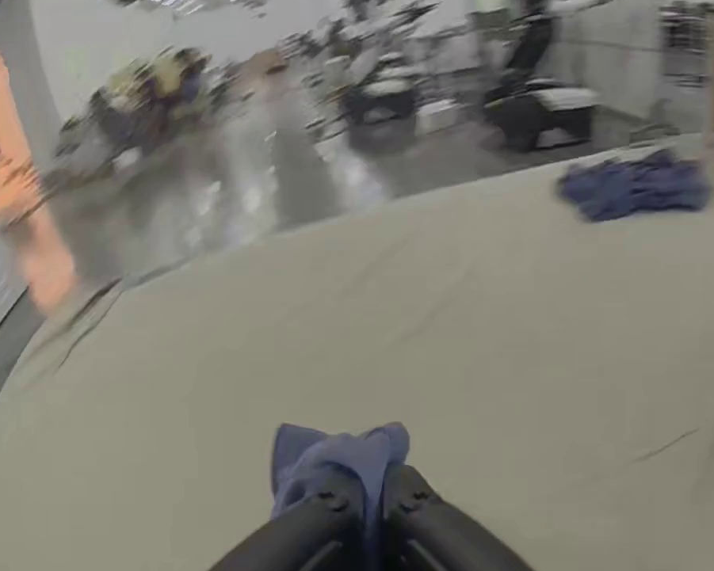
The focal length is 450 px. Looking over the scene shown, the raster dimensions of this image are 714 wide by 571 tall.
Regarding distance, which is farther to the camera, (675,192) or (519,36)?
(519,36)

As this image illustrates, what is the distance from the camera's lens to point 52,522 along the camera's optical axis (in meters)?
0.431

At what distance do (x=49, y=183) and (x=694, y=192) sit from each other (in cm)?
756.5

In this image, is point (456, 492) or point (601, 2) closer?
point (456, 492)

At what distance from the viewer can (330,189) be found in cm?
282.1

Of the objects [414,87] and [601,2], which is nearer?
[601,2]

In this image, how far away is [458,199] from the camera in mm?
967

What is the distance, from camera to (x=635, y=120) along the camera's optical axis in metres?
2.735

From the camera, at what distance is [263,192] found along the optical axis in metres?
3.079

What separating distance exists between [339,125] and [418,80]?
2.920ft

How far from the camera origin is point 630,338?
1.638ft

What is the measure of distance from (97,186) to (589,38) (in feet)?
17.979

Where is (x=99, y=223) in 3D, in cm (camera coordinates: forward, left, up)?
(348.7, 223.6, 52.6)

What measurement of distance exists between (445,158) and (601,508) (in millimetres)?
2726

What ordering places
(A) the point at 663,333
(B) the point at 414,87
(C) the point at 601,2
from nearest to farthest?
1. (A) the point at 663,333
2. (C) the point at 601,2
3. (B) the point at 414,87

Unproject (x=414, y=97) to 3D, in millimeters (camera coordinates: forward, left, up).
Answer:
(3881, -522, 1735)

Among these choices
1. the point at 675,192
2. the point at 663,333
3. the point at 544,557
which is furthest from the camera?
the point at 675,192

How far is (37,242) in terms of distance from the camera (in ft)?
11.542

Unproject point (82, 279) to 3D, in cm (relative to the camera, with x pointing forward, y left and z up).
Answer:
(249.0, 171.3, 3.4)

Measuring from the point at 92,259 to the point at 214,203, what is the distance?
957 mm

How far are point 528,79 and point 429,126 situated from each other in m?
1.016

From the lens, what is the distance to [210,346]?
69.0 cm

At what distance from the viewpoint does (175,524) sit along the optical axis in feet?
1.363
